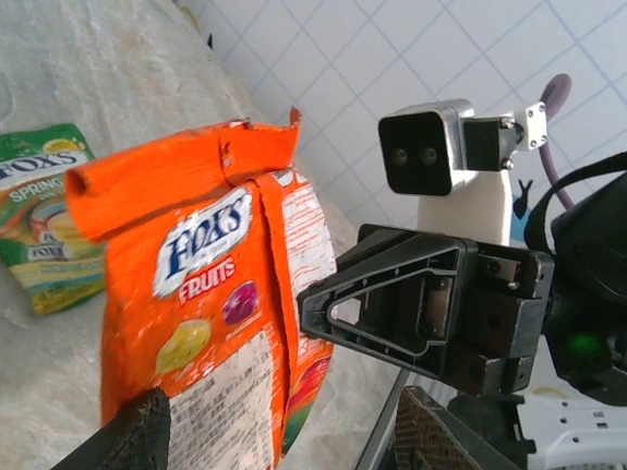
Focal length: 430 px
Q1. distance left right from fingers to the orange chips packet?
A1. Left by 1.9 centimeters.

Q2. Is the bag located at x=5, y=179 on the left or right of the gripper as seen in the photo?
[a] right
[b] left
A2. [b]

Q3. How far must I push the gripper forward so the fingertips line up with the bag located at x=5, y=179?
[a] 15.9 centimeters
[b] 9.1 centimeters
[c] 27.8 centimeters
A3. [c]

Q4. How far forward until the jaws are level with the orange chips packet?
[a] 3.3 centimeters
[b] 5.2 centimeters
A4. [a]

